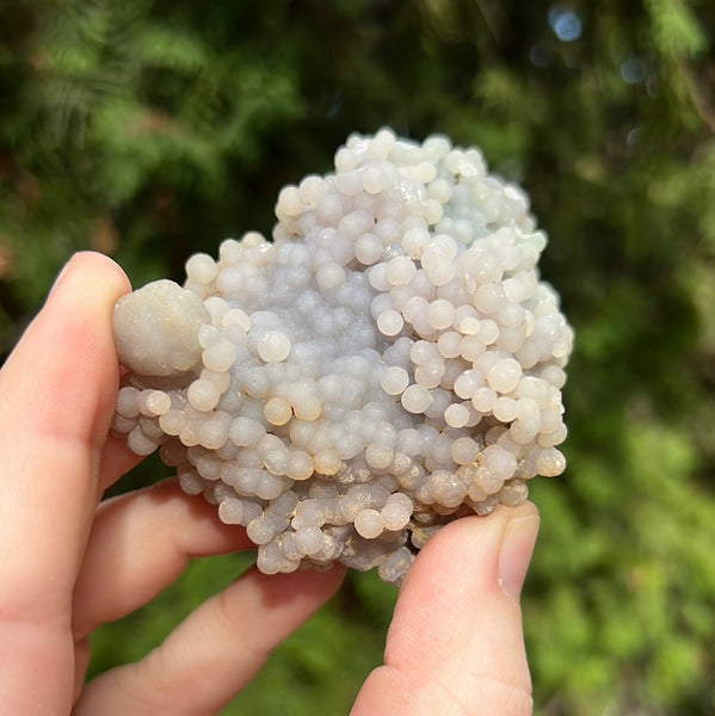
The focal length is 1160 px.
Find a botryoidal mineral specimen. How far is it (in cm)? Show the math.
Position in the image: (357, 359)
Edges: (167, 463), (543, 245)
Apparent size = √((543 − 167)² + (463 − 245)²) = 435 px
Real size ≈ 6.3 cm
Distance from the camera = focal length × real size / apparent size = 1160 × 6.3 / 435 = 16.8 cm
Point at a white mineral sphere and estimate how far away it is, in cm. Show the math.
Position in the image: (159, 329)
Edges: (140, 374), (177, 284)
Apparent size = √((177 − 140)² + (374 − 284)²) = 97 px
Real size ≈ 1.3 cm
Distance from the camera = focal length × real size / apparent size = 1160 × 1.3 / 97 = 15.5 cm
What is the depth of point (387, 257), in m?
0.172
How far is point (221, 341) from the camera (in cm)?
16.2
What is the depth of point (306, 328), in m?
0.172
